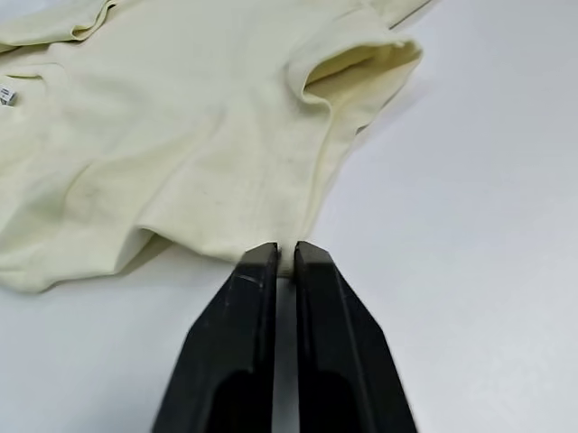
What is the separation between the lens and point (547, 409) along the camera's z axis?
0.071 metres

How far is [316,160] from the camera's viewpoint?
11.7 centimetres

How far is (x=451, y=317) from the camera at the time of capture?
8.7cm

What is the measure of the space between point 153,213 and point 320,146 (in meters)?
0.074

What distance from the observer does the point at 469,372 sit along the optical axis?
79mm

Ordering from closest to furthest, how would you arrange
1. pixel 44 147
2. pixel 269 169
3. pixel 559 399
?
pixel 559 399, pixel 269 169, pixel 44 147

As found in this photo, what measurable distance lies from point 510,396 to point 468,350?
0.014 meters

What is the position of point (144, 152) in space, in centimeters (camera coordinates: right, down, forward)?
(-7.3, -4.0, 13.9)

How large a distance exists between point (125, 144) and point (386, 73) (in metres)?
0.137

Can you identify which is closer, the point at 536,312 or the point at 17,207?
the point at 536,312

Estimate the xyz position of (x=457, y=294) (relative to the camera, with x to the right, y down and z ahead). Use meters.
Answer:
(0.055, 0.021, 0.090)

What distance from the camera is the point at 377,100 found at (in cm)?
12.9

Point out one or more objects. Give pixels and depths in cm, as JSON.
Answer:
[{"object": "cloth", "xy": [181, 135], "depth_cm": 14.1}]

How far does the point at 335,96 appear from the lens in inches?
5.18

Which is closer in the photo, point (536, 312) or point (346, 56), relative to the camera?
point (536, 312)

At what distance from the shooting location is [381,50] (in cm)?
12.8

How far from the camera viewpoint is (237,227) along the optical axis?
0.356ft

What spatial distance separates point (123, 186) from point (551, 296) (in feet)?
0.571
